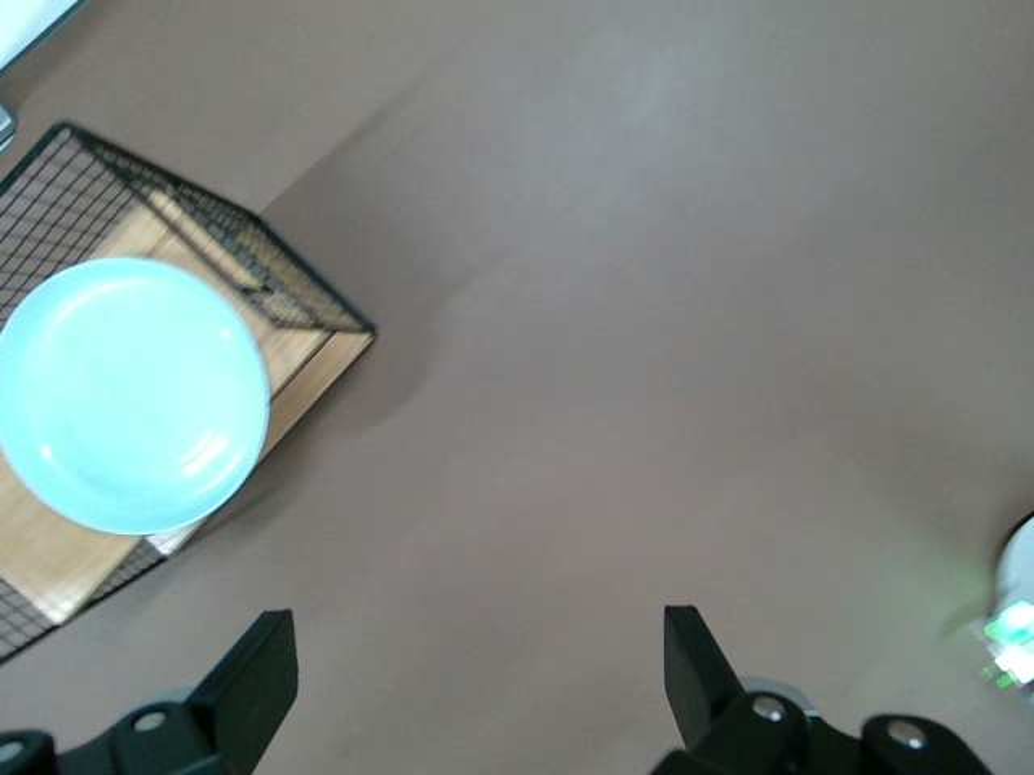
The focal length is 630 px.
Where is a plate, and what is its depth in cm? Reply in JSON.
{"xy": [134, 388], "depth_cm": 42.4}
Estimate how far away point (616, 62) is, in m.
0.557
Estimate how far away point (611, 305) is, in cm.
57.9
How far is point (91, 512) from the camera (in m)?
0.415
